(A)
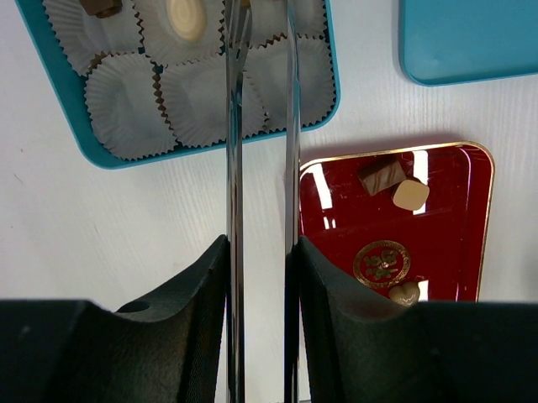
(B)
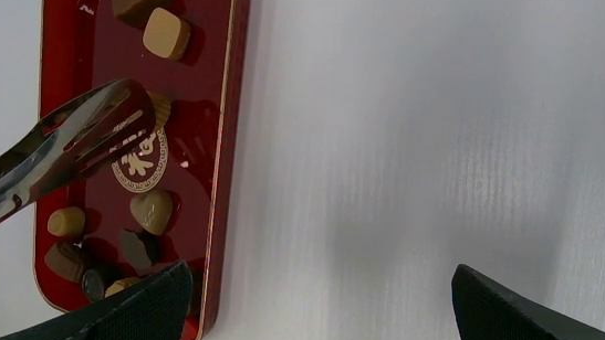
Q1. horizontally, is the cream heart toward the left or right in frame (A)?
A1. right

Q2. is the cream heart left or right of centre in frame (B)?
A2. left

